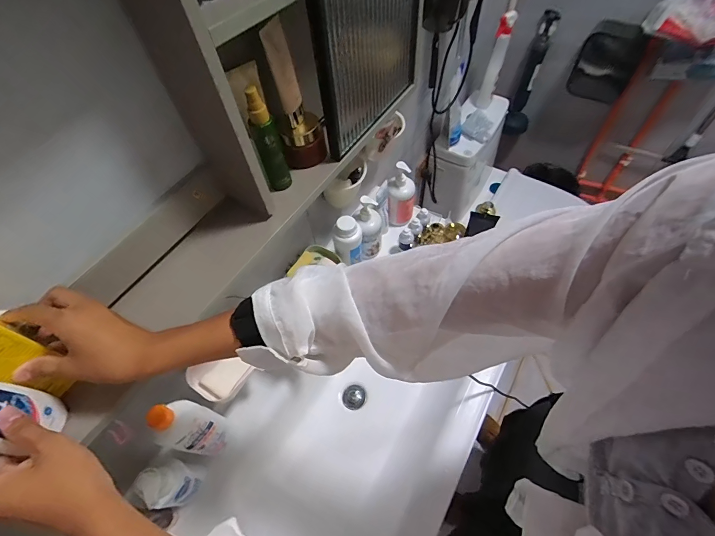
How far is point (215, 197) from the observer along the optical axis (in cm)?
49.1

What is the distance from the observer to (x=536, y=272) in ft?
0.774

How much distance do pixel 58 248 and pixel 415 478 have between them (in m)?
0.849

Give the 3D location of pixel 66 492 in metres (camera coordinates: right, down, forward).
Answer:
(-0.229, 0.176, 0.275)

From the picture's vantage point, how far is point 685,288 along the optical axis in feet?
0.577

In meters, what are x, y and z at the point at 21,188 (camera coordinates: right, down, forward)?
(-0.337, -0.080, 0.352)

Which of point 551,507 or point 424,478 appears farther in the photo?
point 424,478

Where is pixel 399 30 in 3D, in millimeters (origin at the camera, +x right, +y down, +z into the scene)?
(72, -407, 601)

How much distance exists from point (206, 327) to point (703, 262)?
0.362 metres

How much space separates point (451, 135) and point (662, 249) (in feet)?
3.591

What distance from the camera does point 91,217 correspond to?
0.406 m

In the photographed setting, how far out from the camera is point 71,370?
12.49 inches

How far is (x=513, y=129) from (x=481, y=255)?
1.823m

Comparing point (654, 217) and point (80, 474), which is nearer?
point (654, 217)

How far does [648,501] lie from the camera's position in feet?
0.675

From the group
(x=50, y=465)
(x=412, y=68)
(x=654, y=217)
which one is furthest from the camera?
(x=412, y=68)

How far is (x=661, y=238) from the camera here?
0.183 m

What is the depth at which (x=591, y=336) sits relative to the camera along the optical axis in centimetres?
23.6

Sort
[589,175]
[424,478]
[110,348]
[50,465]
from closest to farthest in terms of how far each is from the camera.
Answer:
[50,465], [110,348], [424,478], [589,175]

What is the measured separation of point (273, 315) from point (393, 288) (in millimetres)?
108

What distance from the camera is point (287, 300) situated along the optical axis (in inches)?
12.50

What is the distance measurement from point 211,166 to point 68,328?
0.251 m

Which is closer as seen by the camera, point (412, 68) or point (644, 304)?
point (644, 304)
